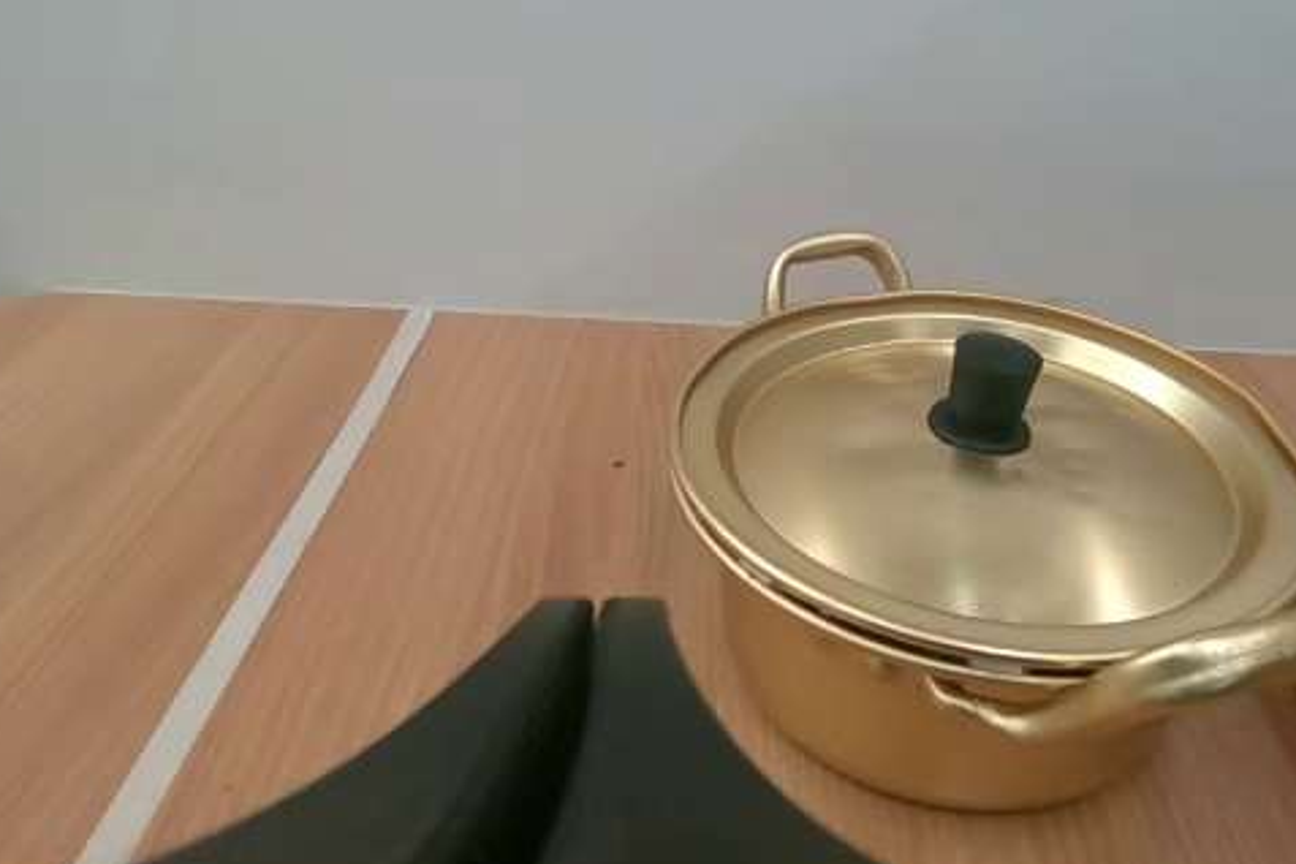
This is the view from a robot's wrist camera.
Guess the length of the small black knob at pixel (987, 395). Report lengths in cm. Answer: about 3.2cm
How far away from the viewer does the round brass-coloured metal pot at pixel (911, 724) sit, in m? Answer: about 0.244m
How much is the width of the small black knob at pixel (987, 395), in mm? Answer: about 21mm
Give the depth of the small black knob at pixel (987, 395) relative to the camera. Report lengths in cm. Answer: about 26.8cm
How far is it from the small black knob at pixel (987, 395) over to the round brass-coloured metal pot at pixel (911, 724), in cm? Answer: about 8.3cm
